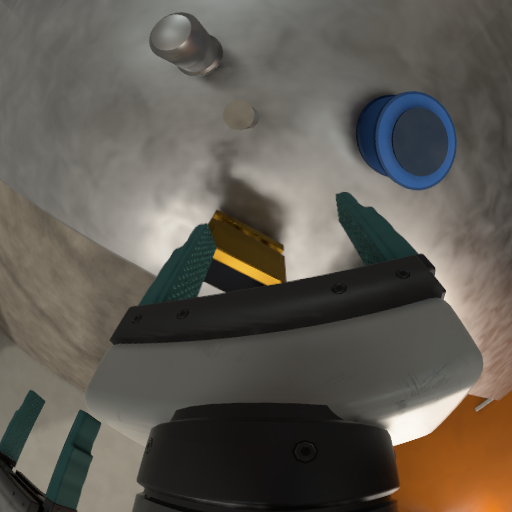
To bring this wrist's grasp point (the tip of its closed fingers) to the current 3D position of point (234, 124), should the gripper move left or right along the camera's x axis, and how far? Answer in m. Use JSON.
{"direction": "left", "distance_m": 0.031}

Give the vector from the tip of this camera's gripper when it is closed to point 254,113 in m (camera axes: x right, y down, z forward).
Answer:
(-0.014, -0.091, -0.008)

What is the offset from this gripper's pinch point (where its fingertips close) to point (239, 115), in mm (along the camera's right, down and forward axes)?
(-27, -89, -9)

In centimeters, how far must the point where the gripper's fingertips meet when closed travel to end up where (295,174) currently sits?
12.1

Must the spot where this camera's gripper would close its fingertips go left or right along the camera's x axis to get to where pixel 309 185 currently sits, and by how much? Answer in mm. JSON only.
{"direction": "right", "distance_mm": 52}

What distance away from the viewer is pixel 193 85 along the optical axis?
22.4 cm

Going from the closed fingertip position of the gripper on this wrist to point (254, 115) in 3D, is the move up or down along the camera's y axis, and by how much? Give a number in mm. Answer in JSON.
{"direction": "up", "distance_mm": 90}

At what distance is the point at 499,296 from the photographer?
354mm

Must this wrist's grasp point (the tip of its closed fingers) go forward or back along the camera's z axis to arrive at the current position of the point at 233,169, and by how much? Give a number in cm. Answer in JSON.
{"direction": "forward", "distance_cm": 9.3}

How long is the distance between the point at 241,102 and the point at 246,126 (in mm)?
21

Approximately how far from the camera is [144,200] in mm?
302

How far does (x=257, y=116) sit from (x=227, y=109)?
52mm

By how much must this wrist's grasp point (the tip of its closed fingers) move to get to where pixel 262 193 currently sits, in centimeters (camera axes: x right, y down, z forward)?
(-0.5, -5.1, 10.7)

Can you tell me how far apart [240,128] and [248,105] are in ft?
0.069

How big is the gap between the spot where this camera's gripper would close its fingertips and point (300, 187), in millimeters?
122

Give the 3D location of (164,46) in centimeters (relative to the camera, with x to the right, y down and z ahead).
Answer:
(-7.5, -17.2, 13.5)

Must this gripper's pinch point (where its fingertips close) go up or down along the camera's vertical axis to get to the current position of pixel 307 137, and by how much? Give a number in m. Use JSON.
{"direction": "up", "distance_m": 0.110}

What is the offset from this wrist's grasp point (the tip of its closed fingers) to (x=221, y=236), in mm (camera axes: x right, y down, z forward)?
(-49, 6, 64)

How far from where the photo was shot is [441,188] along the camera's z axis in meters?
0.261

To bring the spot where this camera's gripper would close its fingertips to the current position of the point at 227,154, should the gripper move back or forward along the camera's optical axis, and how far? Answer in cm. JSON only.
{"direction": "forward", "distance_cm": 8.4}
